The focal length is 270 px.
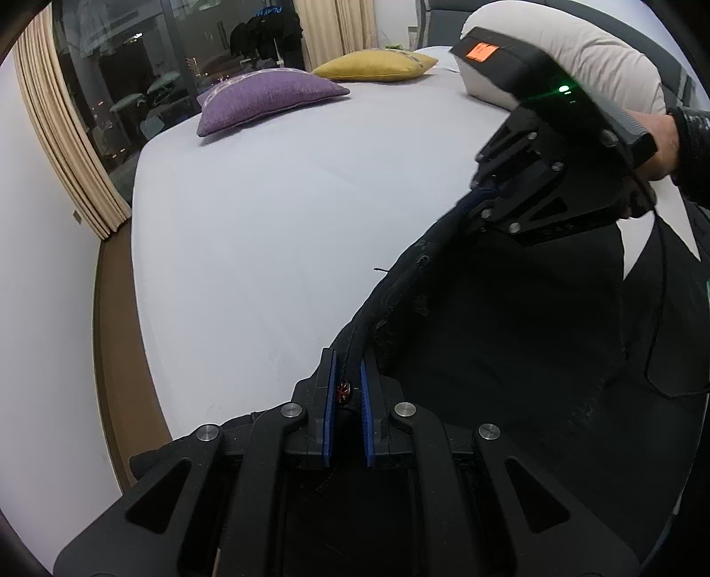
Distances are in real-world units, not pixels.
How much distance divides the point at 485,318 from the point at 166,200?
0.533 m

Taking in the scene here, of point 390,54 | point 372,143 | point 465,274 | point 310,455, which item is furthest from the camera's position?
point 390,54

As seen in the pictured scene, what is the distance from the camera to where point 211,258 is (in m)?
0.294

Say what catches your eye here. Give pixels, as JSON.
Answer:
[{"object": "black pants", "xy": [510, 333]}]

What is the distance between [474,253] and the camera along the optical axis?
0.626ft

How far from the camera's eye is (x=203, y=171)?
1.488 ft

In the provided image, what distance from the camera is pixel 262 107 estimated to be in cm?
57.9

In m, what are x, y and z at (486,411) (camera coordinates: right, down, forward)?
(0.089, 0.081, 0.152)

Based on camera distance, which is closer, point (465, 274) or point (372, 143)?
point (465, 274)

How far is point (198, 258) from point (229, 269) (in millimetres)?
57

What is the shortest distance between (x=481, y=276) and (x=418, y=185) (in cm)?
20.1

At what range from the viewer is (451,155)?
0.394m

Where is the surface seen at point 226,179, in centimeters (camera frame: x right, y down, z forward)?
(-21.5, -18.8, 41.2)

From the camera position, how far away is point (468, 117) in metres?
0.522

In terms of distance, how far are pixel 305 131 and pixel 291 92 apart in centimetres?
22.4

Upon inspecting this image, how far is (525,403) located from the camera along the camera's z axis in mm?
147

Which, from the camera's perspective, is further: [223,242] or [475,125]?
[475,125]

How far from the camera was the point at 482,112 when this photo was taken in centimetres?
55.3
